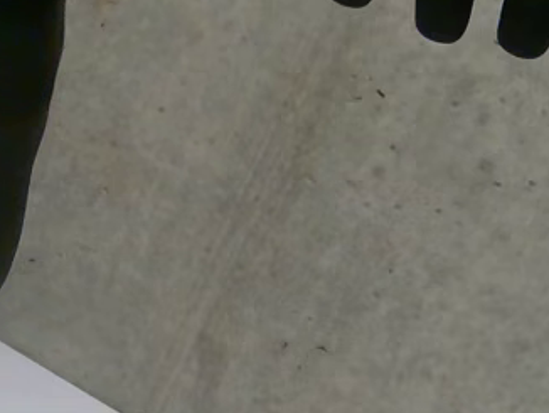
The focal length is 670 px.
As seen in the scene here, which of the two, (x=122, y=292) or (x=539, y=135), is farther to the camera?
(x=122, y=292)

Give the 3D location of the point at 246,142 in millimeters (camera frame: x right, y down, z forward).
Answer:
(-28, -66, 709)

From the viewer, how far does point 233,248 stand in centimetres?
70.3

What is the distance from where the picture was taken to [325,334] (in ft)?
2.18

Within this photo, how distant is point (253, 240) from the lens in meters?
0.70

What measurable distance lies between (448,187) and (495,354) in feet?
0.55

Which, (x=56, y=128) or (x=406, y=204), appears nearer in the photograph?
(x=406, y=204)

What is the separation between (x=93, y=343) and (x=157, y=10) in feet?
1.22

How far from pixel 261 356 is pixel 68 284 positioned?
23.9 cm

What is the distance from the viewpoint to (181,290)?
717 millimetres

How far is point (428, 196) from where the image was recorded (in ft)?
2.12

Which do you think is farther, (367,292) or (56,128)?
(56,128)

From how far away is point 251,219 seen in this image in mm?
700

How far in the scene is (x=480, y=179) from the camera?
0.63 metres

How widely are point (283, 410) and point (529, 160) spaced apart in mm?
349

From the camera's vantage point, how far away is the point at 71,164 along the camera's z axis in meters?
0.77

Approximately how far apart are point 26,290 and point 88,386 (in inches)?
5.23

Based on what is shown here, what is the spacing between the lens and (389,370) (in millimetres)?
643

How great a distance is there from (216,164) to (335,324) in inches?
8.31

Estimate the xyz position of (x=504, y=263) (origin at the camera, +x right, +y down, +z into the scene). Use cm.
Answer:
(22.0, 5.5, 61.9)

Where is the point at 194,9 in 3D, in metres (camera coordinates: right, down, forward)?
(-0.085, -0.211, 0.740)
